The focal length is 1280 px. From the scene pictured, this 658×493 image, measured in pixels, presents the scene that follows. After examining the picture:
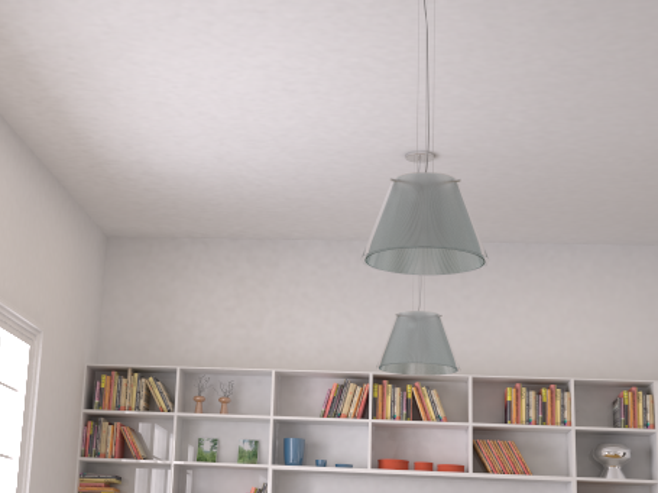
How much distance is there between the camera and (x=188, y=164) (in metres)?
7.77

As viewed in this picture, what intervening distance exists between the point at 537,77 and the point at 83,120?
250cm

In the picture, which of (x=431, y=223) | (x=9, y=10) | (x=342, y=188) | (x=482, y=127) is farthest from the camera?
(x=342, y=188)

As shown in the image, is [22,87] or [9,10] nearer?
[9,10]

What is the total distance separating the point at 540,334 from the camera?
923 centimetres

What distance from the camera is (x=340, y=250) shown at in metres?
9.46

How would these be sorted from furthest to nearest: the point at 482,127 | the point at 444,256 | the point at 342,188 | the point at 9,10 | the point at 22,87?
the point at 342,188
the point at 482,127
the point at 22,87
the point at 9,10
the point at 444,256

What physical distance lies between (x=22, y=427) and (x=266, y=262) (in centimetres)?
255

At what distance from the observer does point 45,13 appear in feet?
18.6

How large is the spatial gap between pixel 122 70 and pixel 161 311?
3.41m

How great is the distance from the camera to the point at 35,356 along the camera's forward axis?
25.3 ft

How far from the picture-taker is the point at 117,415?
29.6 feet

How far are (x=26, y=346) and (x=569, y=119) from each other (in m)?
3.42

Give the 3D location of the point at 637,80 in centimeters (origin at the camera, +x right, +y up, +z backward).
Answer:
(148, 80, -629)

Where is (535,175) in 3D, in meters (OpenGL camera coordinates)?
(1.24, 0.43, -7.82)

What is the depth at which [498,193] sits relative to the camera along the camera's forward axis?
8.19 meters

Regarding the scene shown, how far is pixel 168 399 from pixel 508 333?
2448mm

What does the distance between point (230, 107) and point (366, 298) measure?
2916mm

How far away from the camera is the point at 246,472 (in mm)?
9017

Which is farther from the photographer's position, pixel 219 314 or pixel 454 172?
pixel 219 314

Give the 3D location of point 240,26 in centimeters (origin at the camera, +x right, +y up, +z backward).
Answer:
(-40, 99, -576)

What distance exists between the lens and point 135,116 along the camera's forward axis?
274 inches

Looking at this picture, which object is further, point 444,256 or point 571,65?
point 571,65
